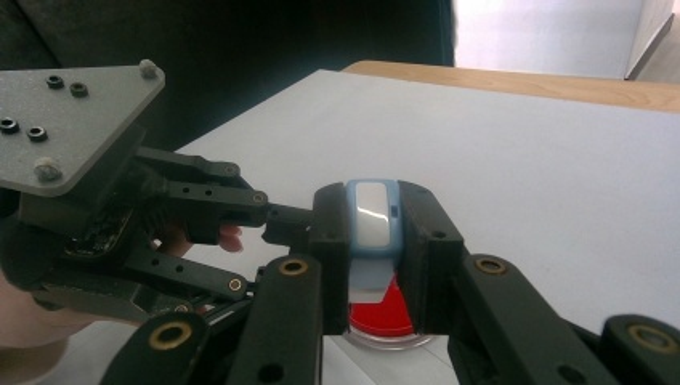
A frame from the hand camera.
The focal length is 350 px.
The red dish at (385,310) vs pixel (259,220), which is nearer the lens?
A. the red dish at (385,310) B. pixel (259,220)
B
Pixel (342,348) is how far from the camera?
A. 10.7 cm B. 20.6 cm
B
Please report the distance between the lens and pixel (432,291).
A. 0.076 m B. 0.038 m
A
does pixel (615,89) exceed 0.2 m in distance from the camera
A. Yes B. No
A
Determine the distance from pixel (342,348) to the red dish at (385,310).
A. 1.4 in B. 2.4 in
A
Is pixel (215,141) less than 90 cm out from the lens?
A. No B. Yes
B
